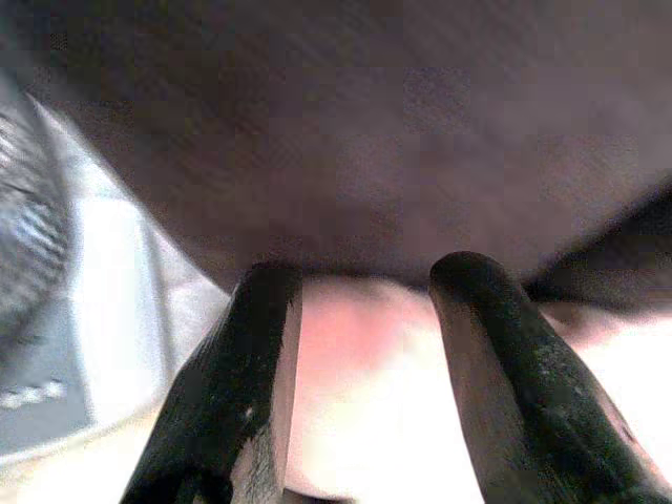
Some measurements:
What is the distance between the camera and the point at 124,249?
42.5 cm.
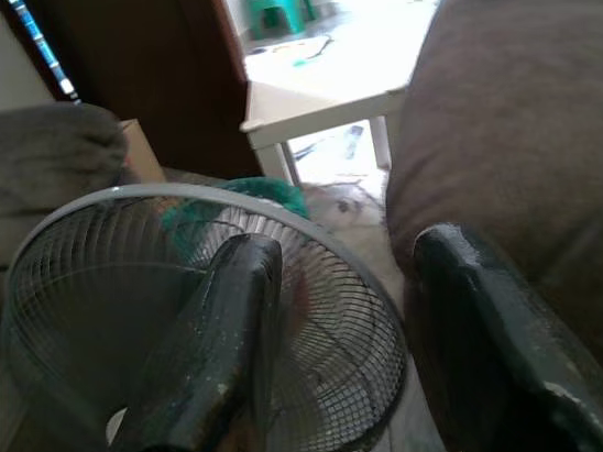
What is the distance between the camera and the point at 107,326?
33.9 cm.
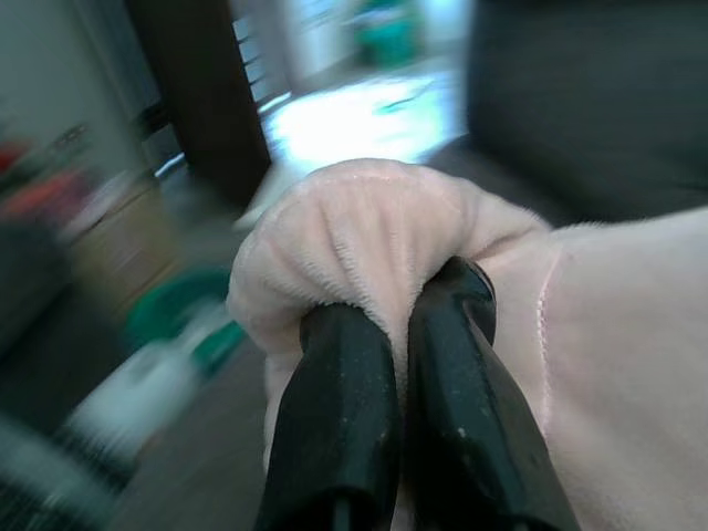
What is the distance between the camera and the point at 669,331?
8.9 cm.
